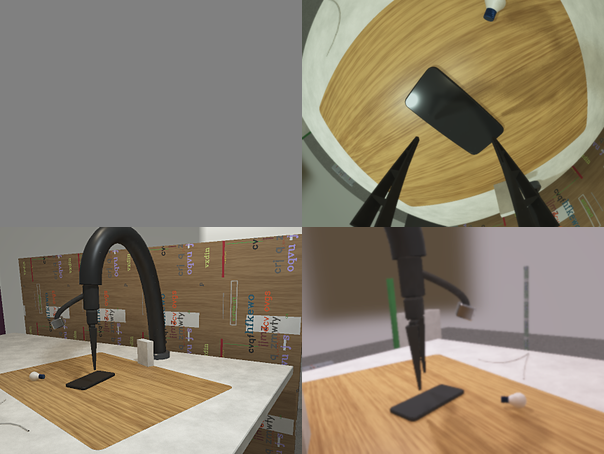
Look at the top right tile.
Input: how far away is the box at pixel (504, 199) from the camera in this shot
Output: 201 millimetres.
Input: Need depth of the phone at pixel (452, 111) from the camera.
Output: 167 millimetres.
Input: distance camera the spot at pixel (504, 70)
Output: 149 millimetres.
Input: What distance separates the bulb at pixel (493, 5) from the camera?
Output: 96 millimetres.
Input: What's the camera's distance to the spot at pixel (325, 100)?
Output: 177 millimetres.
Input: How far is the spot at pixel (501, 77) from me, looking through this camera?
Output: 153 millimetres.
